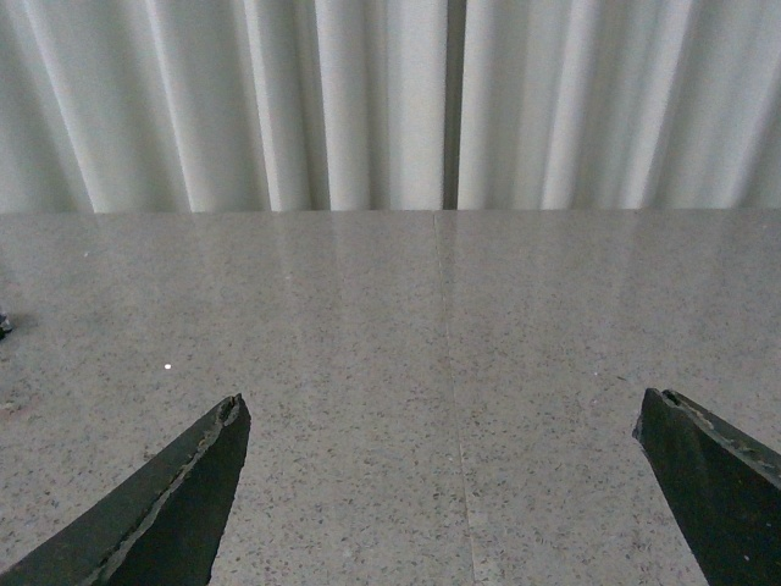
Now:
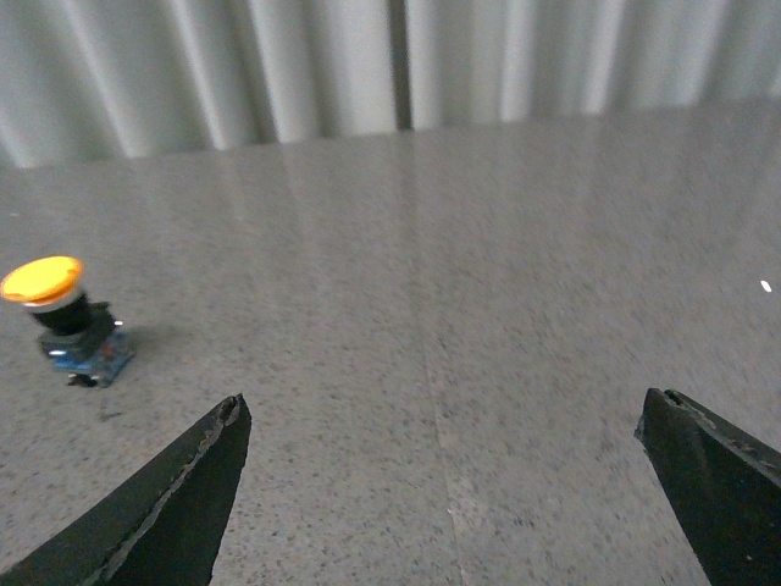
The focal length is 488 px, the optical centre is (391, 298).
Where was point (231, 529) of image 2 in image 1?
[258, 584]
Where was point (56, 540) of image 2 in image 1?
on the gripper
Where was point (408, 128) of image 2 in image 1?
[452, 208]
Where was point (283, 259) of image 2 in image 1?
[327, 321]
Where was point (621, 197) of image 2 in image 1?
[658, 292]
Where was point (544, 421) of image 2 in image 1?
[574, 511]
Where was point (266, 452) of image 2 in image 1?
[298, 510]
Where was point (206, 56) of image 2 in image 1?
[275, 129]
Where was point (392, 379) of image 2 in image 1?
[425, 450]
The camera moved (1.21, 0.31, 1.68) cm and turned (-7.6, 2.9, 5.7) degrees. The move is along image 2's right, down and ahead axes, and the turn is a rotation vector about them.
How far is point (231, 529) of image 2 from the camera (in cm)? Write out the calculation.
Match in image 1: (258, 584)
Lens distortion: small
With the camera's turn undone = (258, 584) rotated by (7.6, -2.9, -5.7) degrees = (266, 518)
Disparity in x = 266 - 231 = 35 px
Pixels from centre = 266 - 391 = -125 px
Depth = (focal length × move right - pixels from centre × move ahead) / disparity = (488 × 1.21 - (-125) × 1.68) / 35 = (590.48 - (-210)) / 35 = 800.48 / 35 = 22.9 cm
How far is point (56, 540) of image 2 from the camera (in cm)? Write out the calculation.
Match in image 1: it moves with the camera, so can't triangulate
Depth by eye ≈ 6.2 cm
